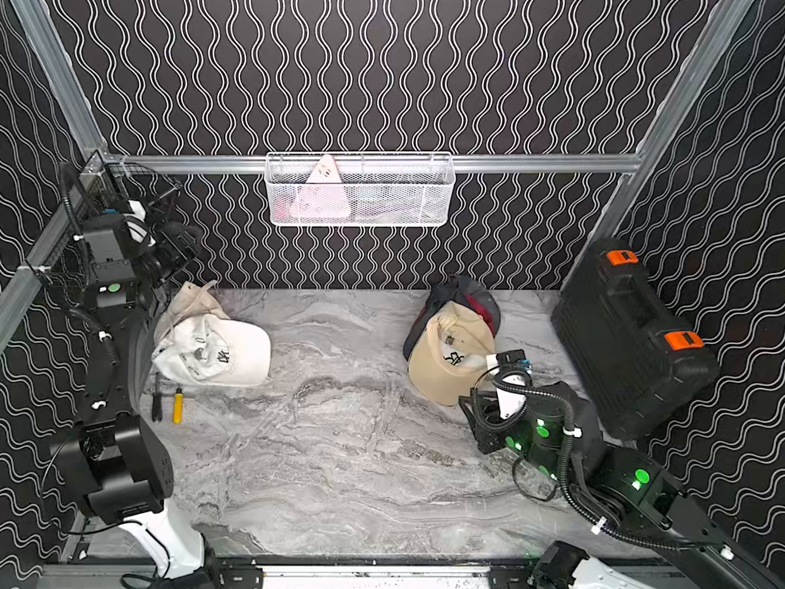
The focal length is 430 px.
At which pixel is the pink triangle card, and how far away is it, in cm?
(311, 201), 89.3 cm
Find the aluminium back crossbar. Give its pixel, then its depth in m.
(114, 163), 0.929 m
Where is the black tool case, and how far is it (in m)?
(612, 319), 0.891 m
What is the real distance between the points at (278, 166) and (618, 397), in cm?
88.0
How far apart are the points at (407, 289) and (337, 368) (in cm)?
35.8
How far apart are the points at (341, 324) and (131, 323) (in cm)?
65.7
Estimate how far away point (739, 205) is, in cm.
71.7
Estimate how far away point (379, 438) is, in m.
0.951
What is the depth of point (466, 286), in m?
1.186
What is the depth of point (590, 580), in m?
0.625
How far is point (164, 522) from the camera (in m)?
0.538
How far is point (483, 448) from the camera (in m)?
0.603
